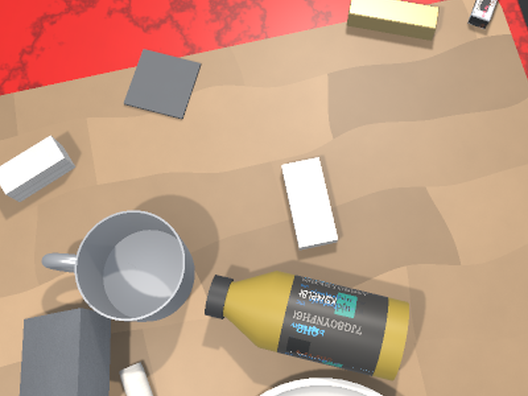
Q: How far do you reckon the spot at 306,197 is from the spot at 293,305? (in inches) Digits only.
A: 3.8
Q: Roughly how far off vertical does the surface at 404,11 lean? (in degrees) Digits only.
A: 90
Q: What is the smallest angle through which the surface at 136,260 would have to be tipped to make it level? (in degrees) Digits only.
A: 0
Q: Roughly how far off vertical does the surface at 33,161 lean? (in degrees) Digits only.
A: 90
